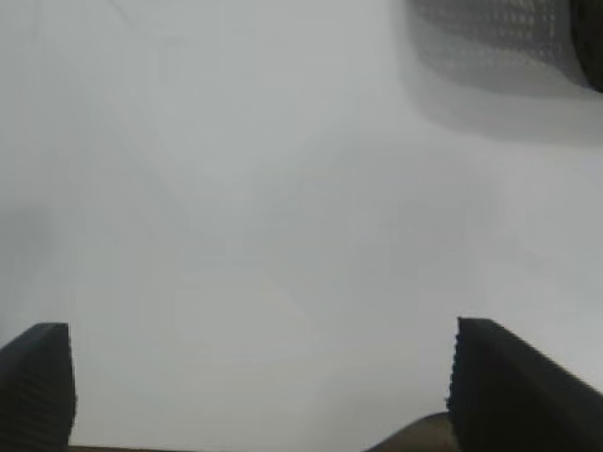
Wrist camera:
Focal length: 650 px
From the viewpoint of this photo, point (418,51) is 37.5 centimeters away.
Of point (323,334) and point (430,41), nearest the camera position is point (323,334).
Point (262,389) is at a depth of 31.4 centimeters.
